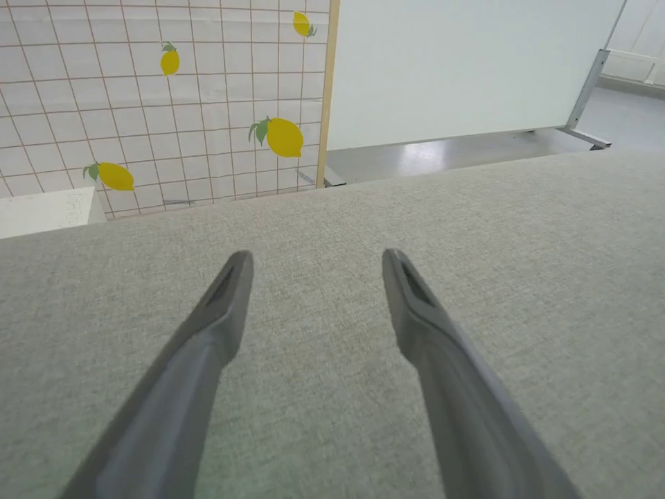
Which of the two, the surface at 649,431 or the white box at 12,214, is further from the camera? Answer: It would be the white box at 12,214.
Which of the two, the surface at 634,141 or the surface at 650,271, is further from the camera? Answer: It would be the surface at 634,141.
Which of the two, the surface at 25,252 or the surface at 32,480, is further from the camera? Answer: It would be the surface at 25,252.
Which of the two, the surface at 147,102 or the surface at 4,343, is further from the camera? Answer: It would be the surface at 147,102.
how far away is the white box at 12,214 from the surface at 650,271
Measure in inches. Answer: Approximately 31.0in.
